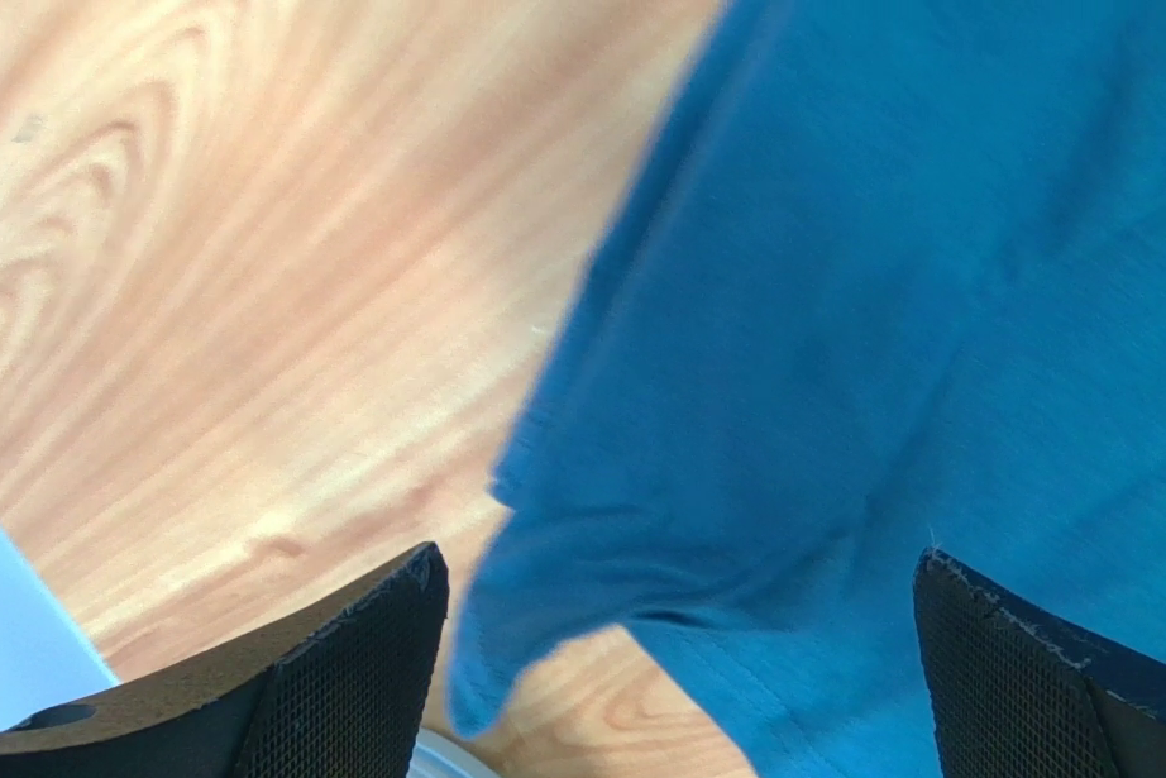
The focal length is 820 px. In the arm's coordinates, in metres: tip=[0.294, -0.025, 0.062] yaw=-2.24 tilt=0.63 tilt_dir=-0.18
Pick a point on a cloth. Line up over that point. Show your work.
Cloth: at (1027, 308)
Going straight down, the gripper lands at: (748, 479)
Offset right in the picture ~ 0.056 m
Offset up in the picture ~ 0.043 m
Picture right, in the arm's axes = (cos(yaw), sin(yaw)) = (cos(-2.24), sin(-2.24)) = (-0.620, -0.784)
Picture up, in the arm's axes = (-sin(yaw), cos(yaw)) = (0.784, -0.620)
Move = offset right * picture right + offset up * picture up = 0.056 * (-0.620, -0.784) + 0.043 * (0.784, -0.620) = (-0.001, -0.071) m
New position = tip + move = (0.294, -0.025) + (-0.001, -0.071) = (0.293, -0.096) m
Distance to move = sqrt((-0.001)**2 + (-0.071)**2) = 0.071 m
Lined up already (within 0.02 m)? 0.071 >= 0.02, so no
